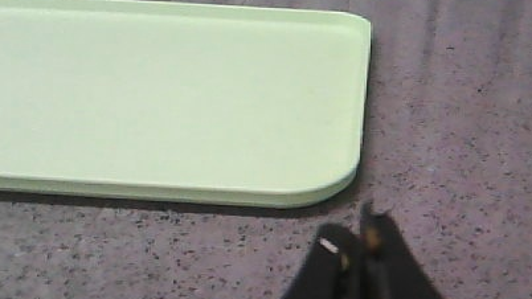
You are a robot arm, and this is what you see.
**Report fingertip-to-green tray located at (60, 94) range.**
319 millimeters

